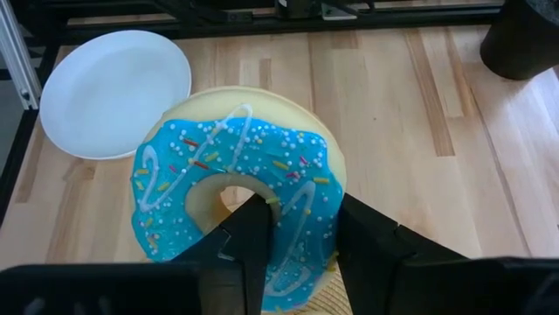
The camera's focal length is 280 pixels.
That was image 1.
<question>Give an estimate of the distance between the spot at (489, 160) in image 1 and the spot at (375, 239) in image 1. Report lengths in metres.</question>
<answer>0.349</answer>
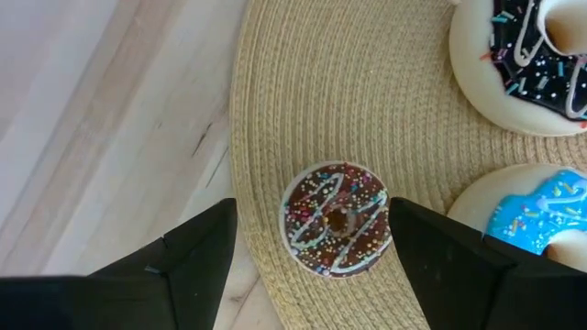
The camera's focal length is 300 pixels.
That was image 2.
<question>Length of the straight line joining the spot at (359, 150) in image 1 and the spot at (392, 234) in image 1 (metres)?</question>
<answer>0.284</answer>
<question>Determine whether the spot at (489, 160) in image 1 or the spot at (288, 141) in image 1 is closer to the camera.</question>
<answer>spot at (288, 141) in image 1</answer>
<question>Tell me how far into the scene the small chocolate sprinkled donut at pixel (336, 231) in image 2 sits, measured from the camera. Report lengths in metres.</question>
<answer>0.116</answer>
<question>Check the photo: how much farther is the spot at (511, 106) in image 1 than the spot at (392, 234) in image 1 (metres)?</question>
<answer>0.290</answer>
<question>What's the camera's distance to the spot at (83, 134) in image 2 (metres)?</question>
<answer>0.133</answer>
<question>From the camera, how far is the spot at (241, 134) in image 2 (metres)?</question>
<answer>0.132</answer>
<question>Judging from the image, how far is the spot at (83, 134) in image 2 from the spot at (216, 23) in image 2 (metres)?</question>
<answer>0.077</answer>
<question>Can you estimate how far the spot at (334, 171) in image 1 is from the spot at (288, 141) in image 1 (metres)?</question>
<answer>0.017</answer>
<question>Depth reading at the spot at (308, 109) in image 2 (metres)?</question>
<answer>0.134</answer>
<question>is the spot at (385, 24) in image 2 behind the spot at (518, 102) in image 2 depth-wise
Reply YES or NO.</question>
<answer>YES</answer>
